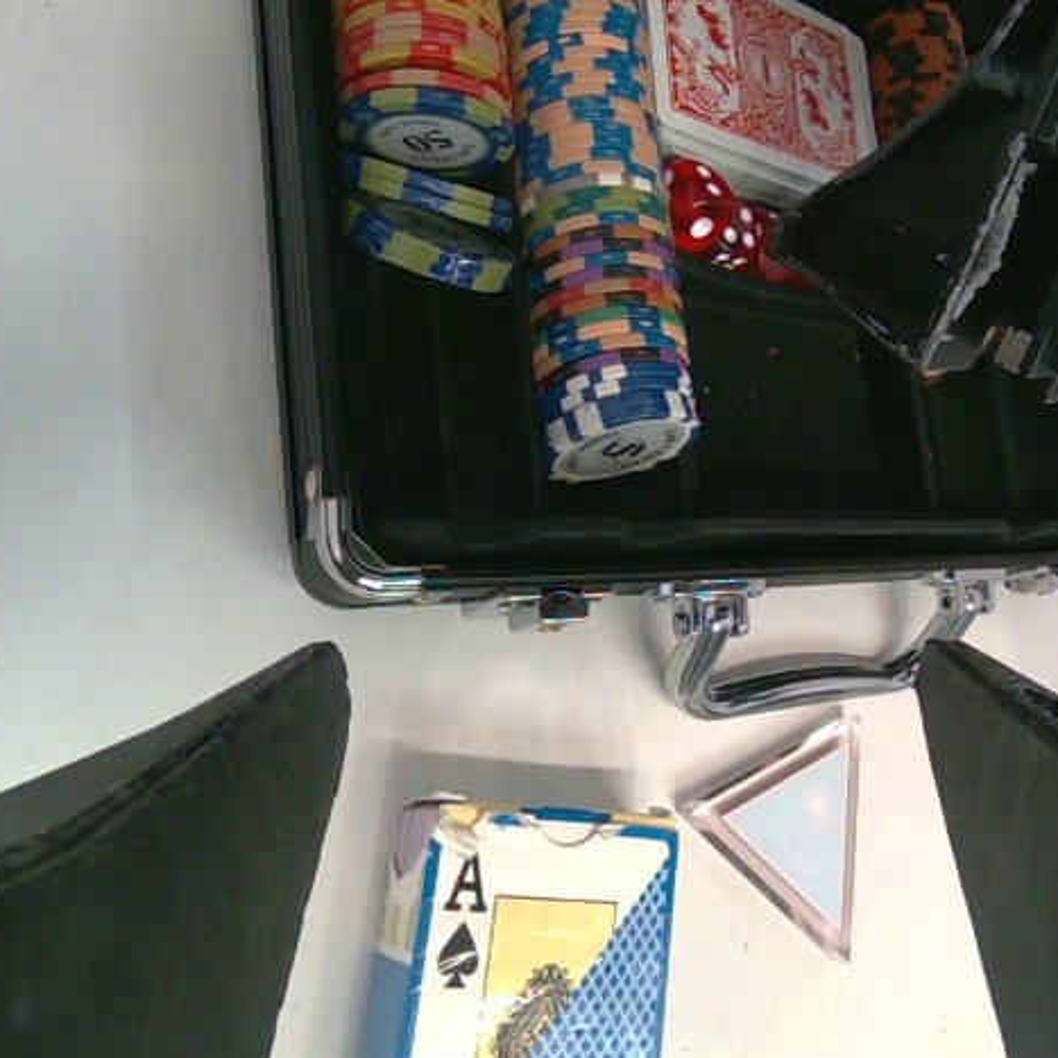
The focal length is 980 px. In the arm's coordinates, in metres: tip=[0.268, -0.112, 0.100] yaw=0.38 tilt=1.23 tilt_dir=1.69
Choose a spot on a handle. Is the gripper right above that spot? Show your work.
Handle: at (834, 678)
Going straight down, the gripper lands at: (396, 713)
Gap right in the image: about 0.137 m
Gap up in the image: about 0.016 m
Image right, in the arm's axes = (cos(yaw), sin(yaw)) = (cos(0.38), sin(0.38)) = (0.929, 0.371)
Image up, in the arm's axes = (-sin(yaw), cos(yaw)) = (-0.371, 0.929)
Move = gap right * image right + gap up * image up = 0.137 * (0.929, 0.371) + 0.016 * (-0.371, 0.929) = (0.121, 0.066) m
New position = tip + move = (0.268, -0.112) + (0.121, 0.066) = (0.389, -0.046) m
Length of the move = sqrt(0.121^2 + 0.066^2) = 0.138 m
Lined up (within 0.02 m)? 0.138 >= 0.02, so no
